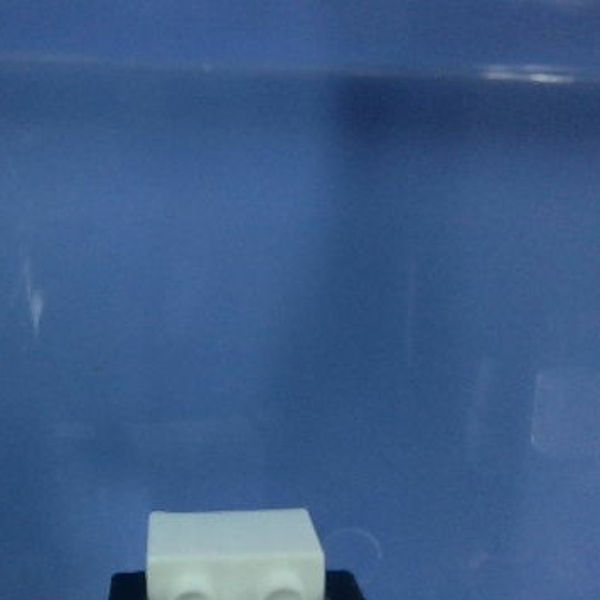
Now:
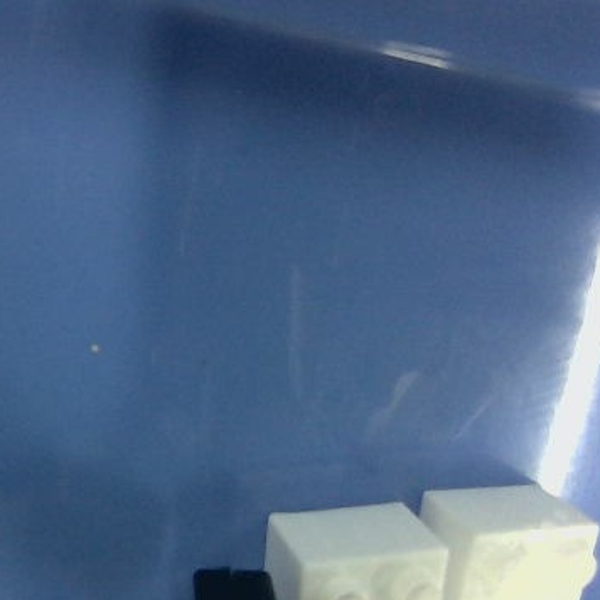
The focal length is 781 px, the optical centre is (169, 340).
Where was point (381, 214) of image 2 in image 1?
[253, 214]
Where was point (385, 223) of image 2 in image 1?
[258, 222]
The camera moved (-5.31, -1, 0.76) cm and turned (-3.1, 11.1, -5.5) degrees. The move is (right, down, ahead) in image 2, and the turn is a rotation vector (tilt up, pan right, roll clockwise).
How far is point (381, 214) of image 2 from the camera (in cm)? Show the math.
In image 1: (253, 214)
Lens distortion: small
Corrected for the turn = (253, 214) rotated by (3.1, -11.1, 5.5) degrees = (115, 172)
Disparity in x = 115 - 381 = -266 px
Pixels from centre = 115 - 169 = -54 px
Depth = (focal length * move right - pixels from centre * move ahead) / disparity = (781 * (-5.31) - (-54) * 0.76) / (-266) = (-4147.11 - (-41.04)) / (-266) = -4106.07 / (-266) = 15.4 cm
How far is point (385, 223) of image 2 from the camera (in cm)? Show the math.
In image 1: (258, 222)
Lens distortion: small
Corrected for the turn = (258, 222) rotated by (3.1, -11.1, 5.5) degrees = (120, 181)
Disparity in x = 120 - 385 = -265 px
Pixels from centre = 120 - 169 = -49 px
Depth = (focal length * move right - pixels from centre * move ahead) / disparity = (781 * (-5.31) - (-49) * 0.76) / (-265) = (-4147.11 - (-37.24)) / (-265) = -4109.87 / (-265) = 15.5 cm
